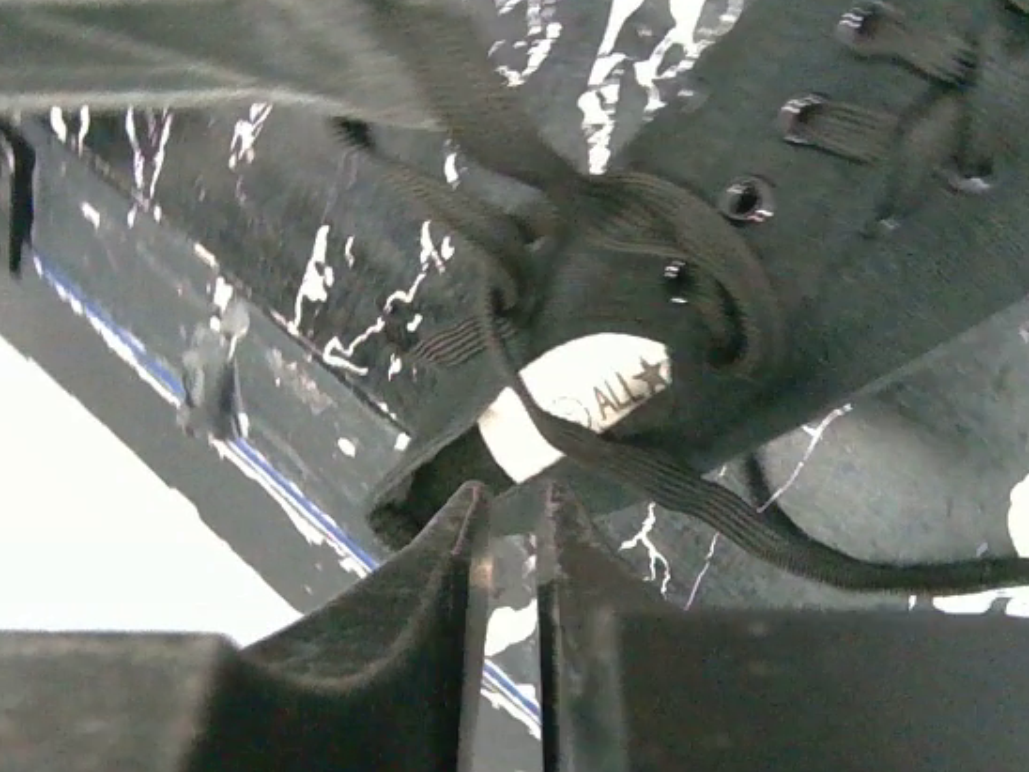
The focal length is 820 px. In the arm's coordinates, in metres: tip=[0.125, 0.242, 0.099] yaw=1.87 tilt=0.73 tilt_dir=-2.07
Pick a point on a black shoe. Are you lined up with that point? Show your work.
Black shoe: at (975, 100)
Where the gripper would land, going straight down: (585, 442)
Error right in the picture ≈ 0.062 m
Error up in the picture ≈ 0.069 m
Picture right, in the arm's axes = (cos(yaw), sin(yaw)) = (cos(1.87), sin(1.87)) = (-0.295, 0.956)
Picture up, in the arm's axes = (-sin(yaw), cos(yaw)) = (-0.956, -0.295)
Move = error right × picture right + error up × picture up = 0.062 × (-0.295, 0.956) + 0.069 × (-0.956, -0.295) = (-0.084, 0.039) m
Target = tip + move = (0.125, 0.242) + (-0.084, 0.039) = (0.041, 0.281) m
Length of the move = √((-0.084)² + 0.039²) = 0.093 m
Lined up (within 0.02 m)? 0.093 ≥ 0.02, so no
